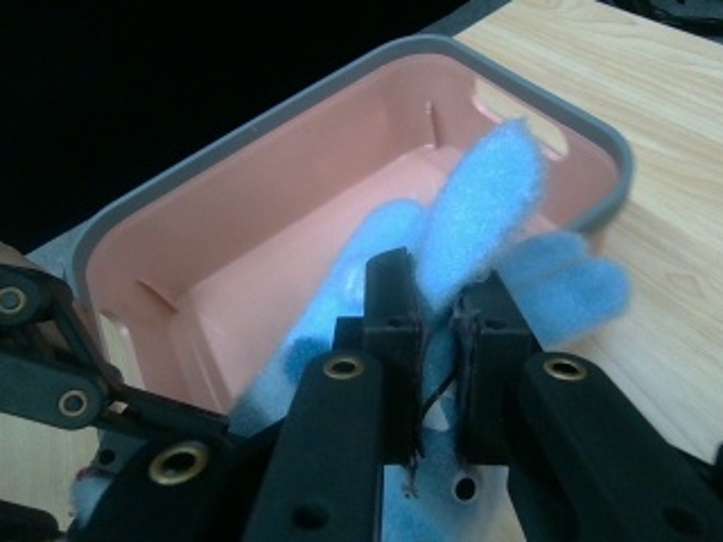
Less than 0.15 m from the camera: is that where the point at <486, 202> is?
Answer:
yes
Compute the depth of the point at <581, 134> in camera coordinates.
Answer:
0.242 m
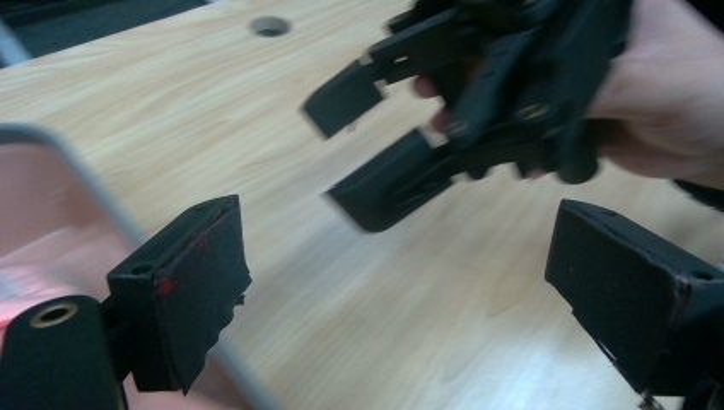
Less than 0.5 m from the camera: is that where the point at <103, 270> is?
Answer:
yes
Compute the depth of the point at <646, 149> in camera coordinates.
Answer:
0.175 m
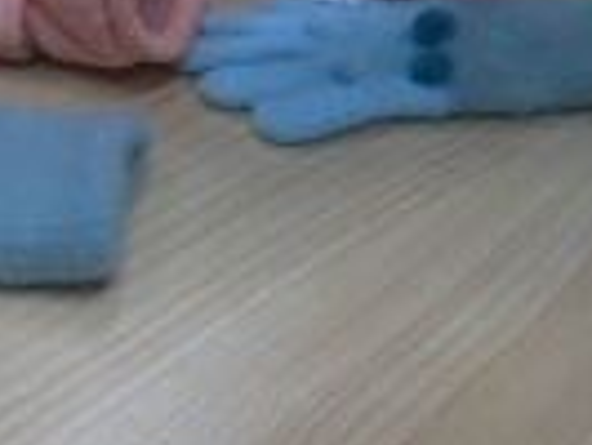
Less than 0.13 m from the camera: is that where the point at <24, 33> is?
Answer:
no
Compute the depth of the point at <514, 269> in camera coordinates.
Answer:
0.223 m
